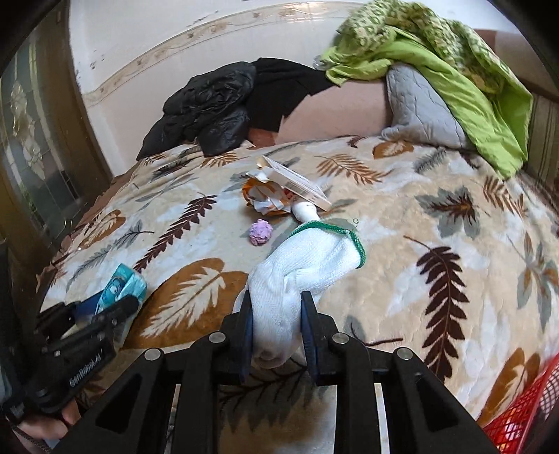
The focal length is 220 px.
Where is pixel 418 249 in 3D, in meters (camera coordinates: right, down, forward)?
(0.163, 0.009, 0.206)

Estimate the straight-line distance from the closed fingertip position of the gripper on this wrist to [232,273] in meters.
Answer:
0.12

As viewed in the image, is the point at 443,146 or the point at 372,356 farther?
the point at 443,146

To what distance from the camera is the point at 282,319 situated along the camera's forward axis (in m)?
0.10

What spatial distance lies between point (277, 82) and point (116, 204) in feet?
2.01

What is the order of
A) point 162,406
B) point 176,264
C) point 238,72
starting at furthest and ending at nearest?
1. point 238,72
2. point 176,264
3. point 162,406

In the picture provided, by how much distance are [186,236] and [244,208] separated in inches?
3.98

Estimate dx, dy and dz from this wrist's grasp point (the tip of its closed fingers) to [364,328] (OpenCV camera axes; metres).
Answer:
(0.072, 0.035, 0.026)

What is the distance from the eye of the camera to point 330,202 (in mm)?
303

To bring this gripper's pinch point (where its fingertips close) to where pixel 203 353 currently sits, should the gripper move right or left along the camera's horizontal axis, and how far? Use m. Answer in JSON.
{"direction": "left", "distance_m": 0.027}

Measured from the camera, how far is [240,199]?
0.36m

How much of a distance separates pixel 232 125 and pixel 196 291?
526 millimetres

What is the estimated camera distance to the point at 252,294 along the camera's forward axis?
110mm

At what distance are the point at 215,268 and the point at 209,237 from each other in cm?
6.6

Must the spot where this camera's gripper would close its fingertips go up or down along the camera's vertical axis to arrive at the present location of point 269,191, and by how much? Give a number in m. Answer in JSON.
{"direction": "up", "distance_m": 0.100}

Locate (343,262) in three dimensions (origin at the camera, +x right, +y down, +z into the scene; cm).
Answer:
(3.9, 1.2, 12.1)

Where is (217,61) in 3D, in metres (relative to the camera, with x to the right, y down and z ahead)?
(-0.250, -0.772, 0.650)

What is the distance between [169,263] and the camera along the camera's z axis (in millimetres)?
266

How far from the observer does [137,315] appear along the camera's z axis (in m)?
0.20

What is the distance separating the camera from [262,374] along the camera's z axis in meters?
0.14

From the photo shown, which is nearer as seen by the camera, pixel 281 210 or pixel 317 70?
pixel 281 210

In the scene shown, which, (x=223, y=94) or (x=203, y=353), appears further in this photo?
(x=223, y=94)

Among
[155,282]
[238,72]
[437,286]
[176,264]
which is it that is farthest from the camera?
[238,72]

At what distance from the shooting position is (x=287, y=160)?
0.46 meters

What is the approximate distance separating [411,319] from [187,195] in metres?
0.42

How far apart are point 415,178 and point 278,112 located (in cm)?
45.9

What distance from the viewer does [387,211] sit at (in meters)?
0.27
